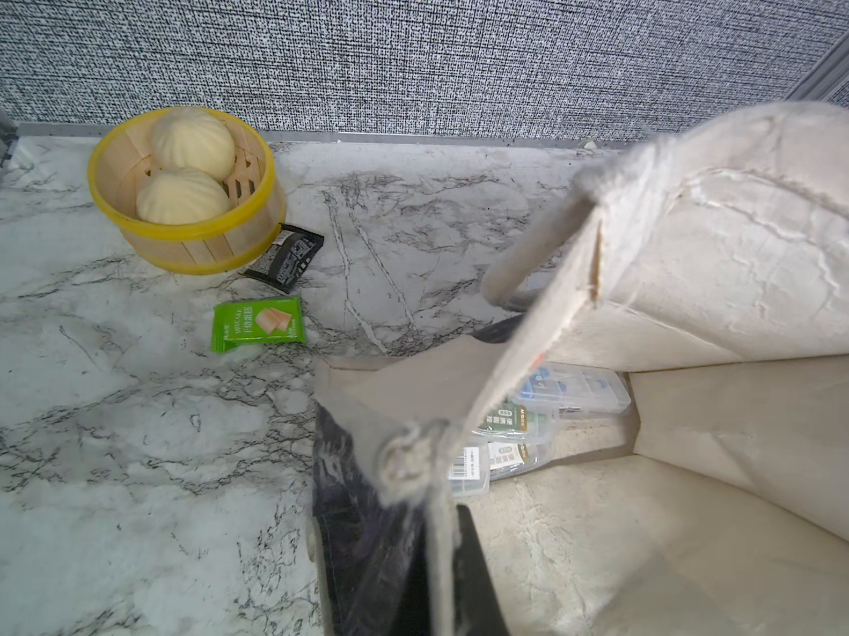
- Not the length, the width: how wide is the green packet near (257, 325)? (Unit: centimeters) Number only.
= 4.2
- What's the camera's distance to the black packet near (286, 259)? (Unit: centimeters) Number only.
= 37.5
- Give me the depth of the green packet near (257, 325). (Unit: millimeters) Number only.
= 346
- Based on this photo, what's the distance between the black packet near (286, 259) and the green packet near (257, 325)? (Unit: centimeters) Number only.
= 7.2
